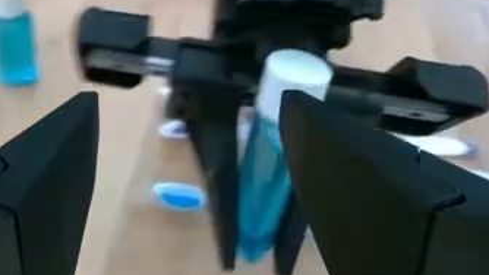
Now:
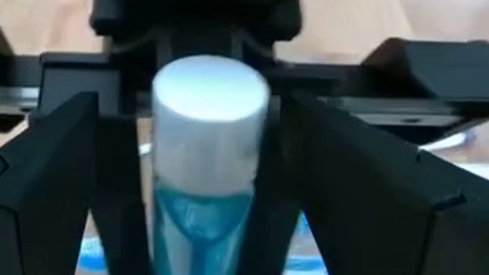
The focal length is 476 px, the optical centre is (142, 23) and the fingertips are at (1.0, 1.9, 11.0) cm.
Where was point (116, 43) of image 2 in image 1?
[226, 36]
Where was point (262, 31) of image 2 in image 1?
[322, 41]
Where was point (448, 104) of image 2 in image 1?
[442, 106]
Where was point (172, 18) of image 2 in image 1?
[268, 26]
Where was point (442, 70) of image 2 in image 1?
[439, 82]
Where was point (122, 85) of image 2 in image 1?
[225, 63]
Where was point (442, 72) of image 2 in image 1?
[439, 83]
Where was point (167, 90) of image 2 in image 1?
[274, 65]
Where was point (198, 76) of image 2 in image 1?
[292, 60]
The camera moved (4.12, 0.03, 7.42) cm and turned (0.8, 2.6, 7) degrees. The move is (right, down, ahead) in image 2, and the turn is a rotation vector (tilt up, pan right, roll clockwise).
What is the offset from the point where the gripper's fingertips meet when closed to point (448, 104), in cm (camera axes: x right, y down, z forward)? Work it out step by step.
Match in image 1: (442, 106)
Lens distortion: small
Without the rotation = (442, 106) rotated by (-0.8, -2.6, -7) degrees = (421, 76)
Parallax in y = 76 − 104 = -28 px
Pixels from centre = 76 − 23 = 53 px
Depth = (focal length × move down − pixels from centre × move ahead) ÷ parallax = (476 × 0.03 − 53 × 7.42) ÷ (-28) = (14.28 − 393.26) ÷ (-28) = -378.98 ÷ (-28) = 13.5 cm
Right of the camera = (x − centre x) × depth ÷ focal length = (448 − 142) × 13.5 ÷ 476 = 8.7 cm
Down from the camera = (y − centre y) × depth ÷ focal length = (104 − 23) × 13.5 ÷ 476 = 2.3 cm
From the fingertips = (right, down, depth) − fingertips = (8.7, 2.3, 13.5) − (1.0, 1.9, 11.0) = (7.7, 0.4, 2.5) cm
If I closed now, would that point be between the fingertips? no
